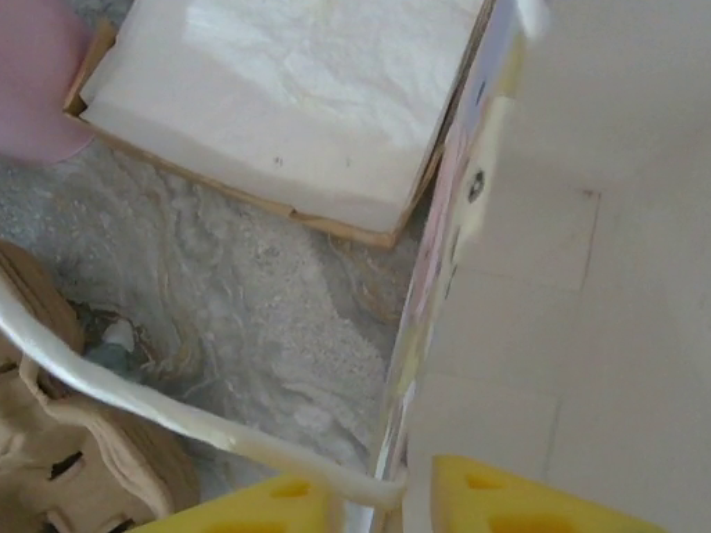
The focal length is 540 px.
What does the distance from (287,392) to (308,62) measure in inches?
8.10

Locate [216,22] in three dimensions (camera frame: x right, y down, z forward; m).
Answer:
(-0.085, -0.150, 0.339)

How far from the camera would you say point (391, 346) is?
0.348 meters

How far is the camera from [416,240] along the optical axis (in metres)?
0.354

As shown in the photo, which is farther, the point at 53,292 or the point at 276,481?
the point at 53,292

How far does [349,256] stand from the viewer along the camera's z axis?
35.4cm

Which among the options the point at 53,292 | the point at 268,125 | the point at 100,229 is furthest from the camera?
the point at 100,229

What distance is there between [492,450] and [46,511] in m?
0.254

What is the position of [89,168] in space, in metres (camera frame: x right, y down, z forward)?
(-0.174, -0.064, 0.362)

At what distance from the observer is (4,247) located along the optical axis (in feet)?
0.957

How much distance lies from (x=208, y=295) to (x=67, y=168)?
0.413 feet

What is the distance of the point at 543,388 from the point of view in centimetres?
32.9

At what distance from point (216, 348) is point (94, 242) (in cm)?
10.5

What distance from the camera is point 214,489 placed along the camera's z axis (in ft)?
1.109

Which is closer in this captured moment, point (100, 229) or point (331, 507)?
point (331, 507)

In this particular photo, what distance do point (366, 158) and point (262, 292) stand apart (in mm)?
108

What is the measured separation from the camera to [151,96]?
1.096ft

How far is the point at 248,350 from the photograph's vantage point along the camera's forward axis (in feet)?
1.142

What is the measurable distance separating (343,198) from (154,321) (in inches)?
5.70

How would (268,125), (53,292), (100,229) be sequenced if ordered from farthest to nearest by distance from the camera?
(100,229) → (268,125) → (53,292)

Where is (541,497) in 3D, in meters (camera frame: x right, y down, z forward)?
(0.025, 0.032, 0.072)

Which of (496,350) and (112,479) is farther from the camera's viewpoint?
(496,350)

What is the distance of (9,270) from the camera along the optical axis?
0.281 meters
